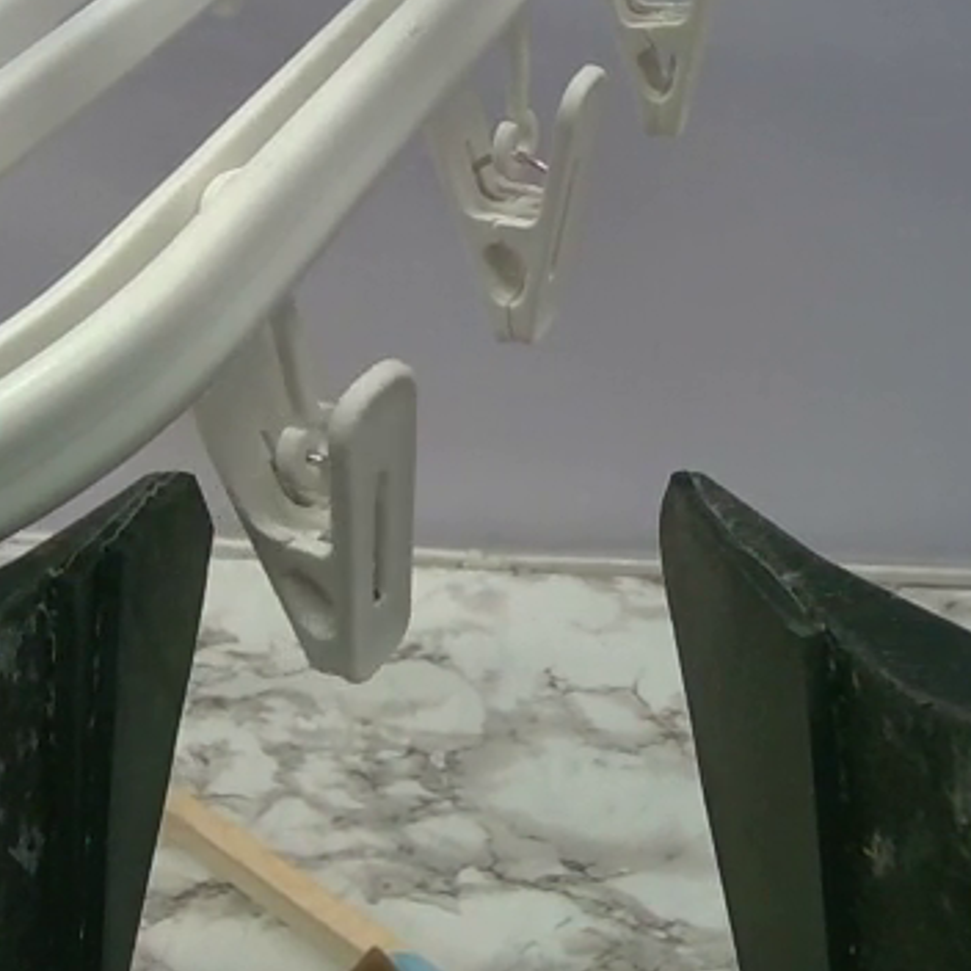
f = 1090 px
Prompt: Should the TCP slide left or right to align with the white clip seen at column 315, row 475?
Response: Left

